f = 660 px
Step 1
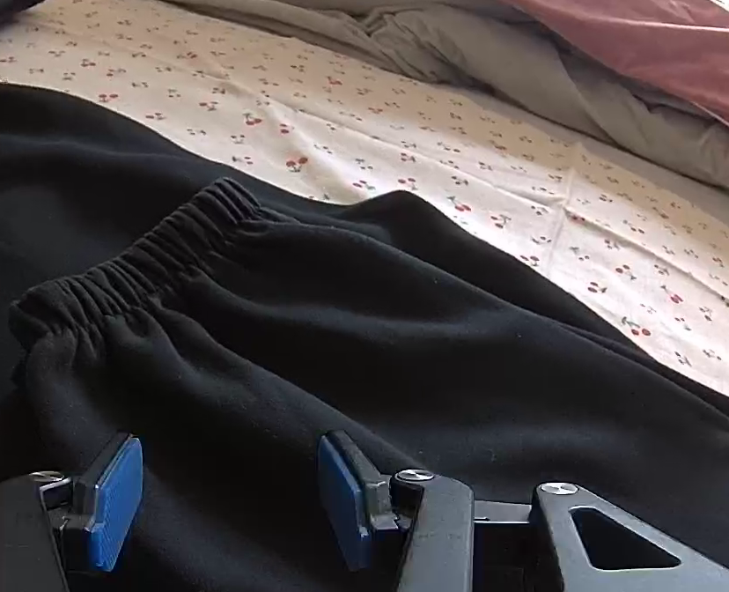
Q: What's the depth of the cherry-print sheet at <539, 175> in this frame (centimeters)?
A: 48.3 cm
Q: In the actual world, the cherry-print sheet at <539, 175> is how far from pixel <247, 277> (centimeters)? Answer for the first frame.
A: 33.1 cm
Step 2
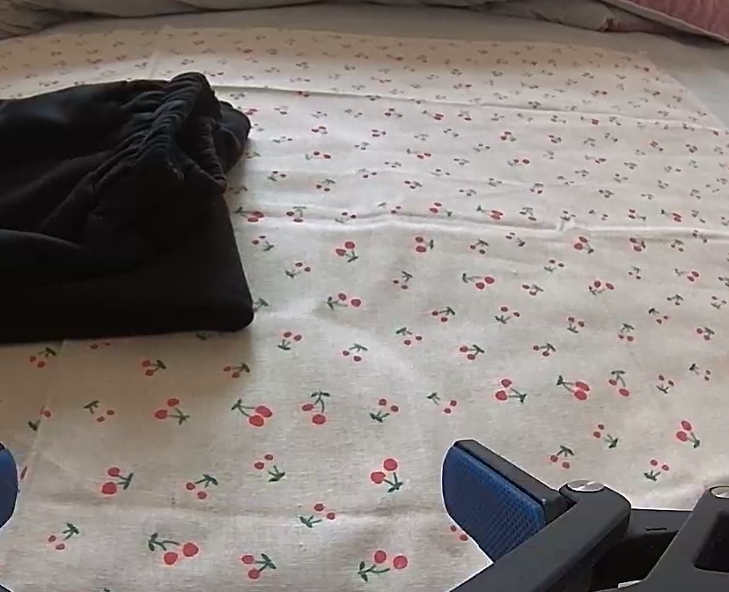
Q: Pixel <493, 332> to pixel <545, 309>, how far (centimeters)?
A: 3.9 cm
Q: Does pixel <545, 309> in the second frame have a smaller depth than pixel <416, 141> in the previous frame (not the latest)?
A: yes
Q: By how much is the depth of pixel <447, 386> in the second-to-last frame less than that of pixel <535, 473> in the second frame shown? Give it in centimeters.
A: 6.8 cm
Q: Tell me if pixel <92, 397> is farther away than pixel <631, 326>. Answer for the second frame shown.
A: no
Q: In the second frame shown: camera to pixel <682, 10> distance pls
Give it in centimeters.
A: 81.6 cm
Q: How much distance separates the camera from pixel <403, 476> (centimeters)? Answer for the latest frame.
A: 25.9 cm
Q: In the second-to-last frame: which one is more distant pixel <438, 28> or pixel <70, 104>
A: pixel <438, 28>
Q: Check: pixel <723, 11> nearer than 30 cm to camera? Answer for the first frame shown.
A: no
